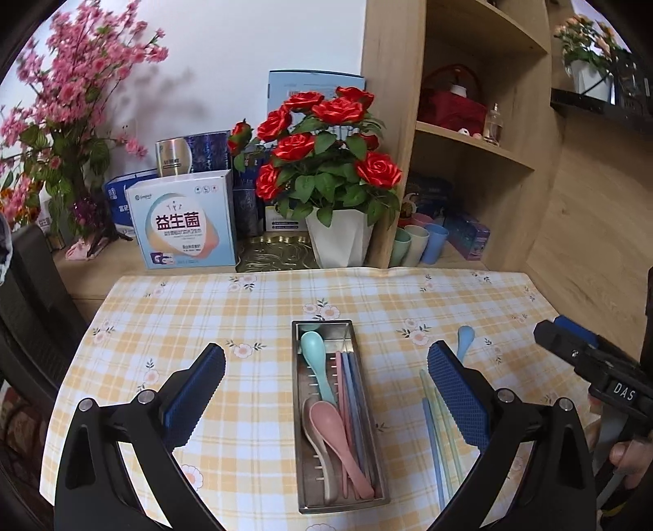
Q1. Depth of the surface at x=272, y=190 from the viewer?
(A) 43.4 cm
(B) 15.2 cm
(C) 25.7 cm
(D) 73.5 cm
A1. A

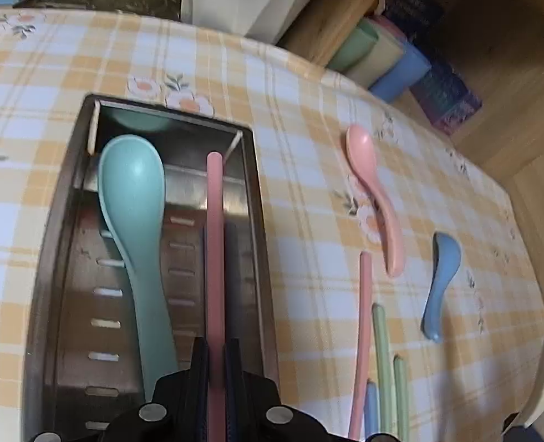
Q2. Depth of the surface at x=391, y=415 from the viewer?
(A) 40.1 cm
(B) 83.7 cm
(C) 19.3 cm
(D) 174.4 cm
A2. C

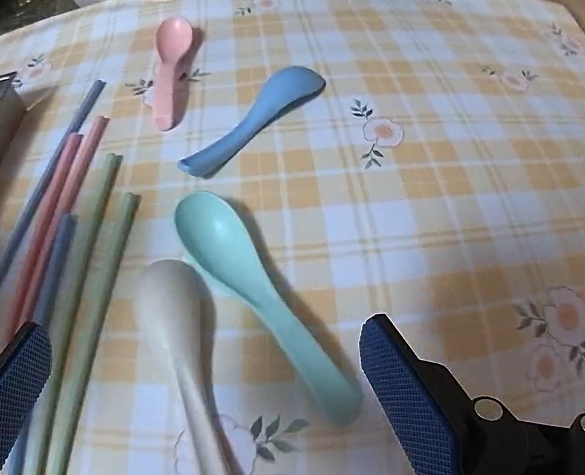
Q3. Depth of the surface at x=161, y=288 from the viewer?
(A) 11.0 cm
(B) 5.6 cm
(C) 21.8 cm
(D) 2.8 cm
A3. C

